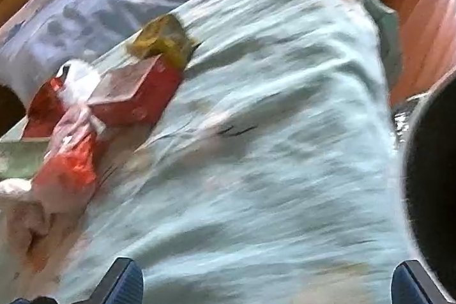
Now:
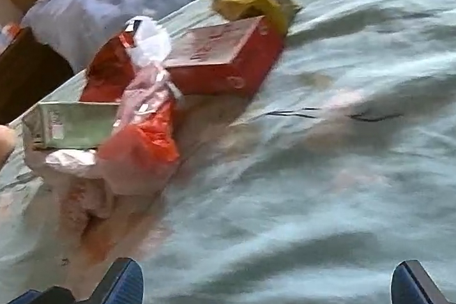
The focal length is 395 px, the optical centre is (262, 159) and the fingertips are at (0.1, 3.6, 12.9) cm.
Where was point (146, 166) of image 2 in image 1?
[70, 188]
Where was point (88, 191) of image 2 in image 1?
[30, 213]
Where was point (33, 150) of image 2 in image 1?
out of view
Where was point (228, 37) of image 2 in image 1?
[134, 76]
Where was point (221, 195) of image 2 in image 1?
[127, 206]
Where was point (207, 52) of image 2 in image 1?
[119, 89]
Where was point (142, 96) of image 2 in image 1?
[67, 131]
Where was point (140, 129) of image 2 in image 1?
[64, 158]
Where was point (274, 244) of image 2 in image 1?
[156, 240]
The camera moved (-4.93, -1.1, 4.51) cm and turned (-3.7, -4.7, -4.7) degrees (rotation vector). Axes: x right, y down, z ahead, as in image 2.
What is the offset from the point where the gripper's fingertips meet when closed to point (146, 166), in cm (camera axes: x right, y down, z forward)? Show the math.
Match in image 1: (70, 188)
Lens distortion: too large to triangulate
Depth by eye ≈ 22.7 cm
Right of the camera ≈ -6.9 cm
Down from the camera ≈ 0.4 cm
From the fingertips = (right, down, depth) - fingertips = (-6.9, 0.4, 22.7) - (0.1, 3.6, 12.9) = (-7.0, -3.2, 9.8) cm
If I closed now, would that point be between the fingertips? no
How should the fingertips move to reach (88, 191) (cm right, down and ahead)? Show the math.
Match in image 1: (30, 213)
Lens distortion: too large to triangulate
Depth by eye ≈ 24.8 cm
Right of the camera ≈ -11.8 cm
Down from the camera ≈ 2.2 cm
From the fingertips = (right, down, depth) - fingertips = (-11.8, 2.2, 24.8) - (0.1, 3.6, 12.9) = (-11.9, -1.4, 11.9) cm
If I closed now, would that point be between the fingertips? no
